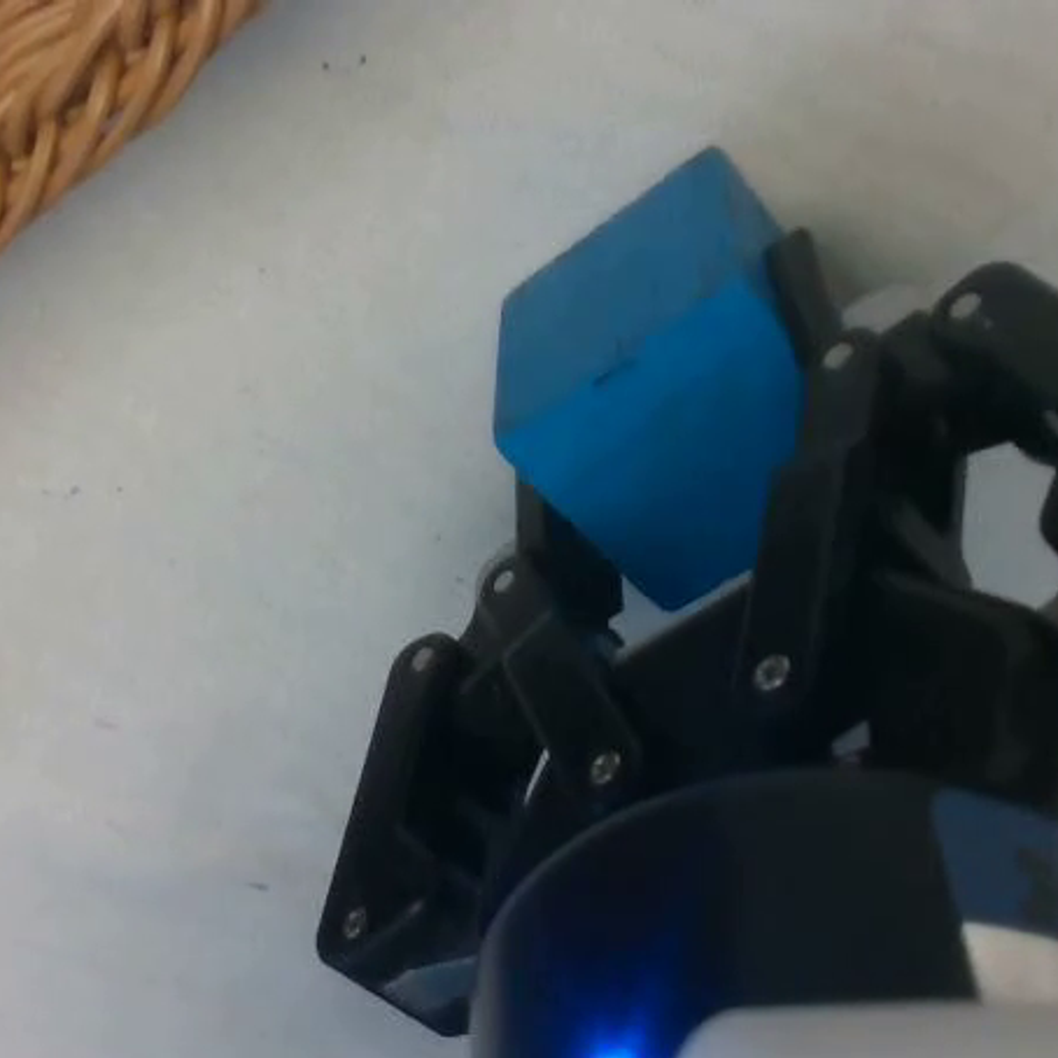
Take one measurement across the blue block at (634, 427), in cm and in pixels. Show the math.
True size ≈ 4.9 cm
Edge pixels: (541, 497), (785, 314)
Size in pixels = sqrt((785 - 541)^2 + (497 - 314)^2) = 305 px
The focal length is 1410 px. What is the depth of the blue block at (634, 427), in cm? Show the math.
Distance from the camera = focal length * true size / size in pixels = 1410 * 4.9 / 305 = 22.7 cm
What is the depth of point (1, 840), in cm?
38.8
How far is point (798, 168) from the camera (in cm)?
25.2
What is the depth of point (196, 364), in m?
0.28
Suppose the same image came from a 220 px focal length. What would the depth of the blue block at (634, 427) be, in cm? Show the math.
Distance from the camera = focal length * true size / size in pixels = 220 * 4.9 / 305 = 3.5 cm
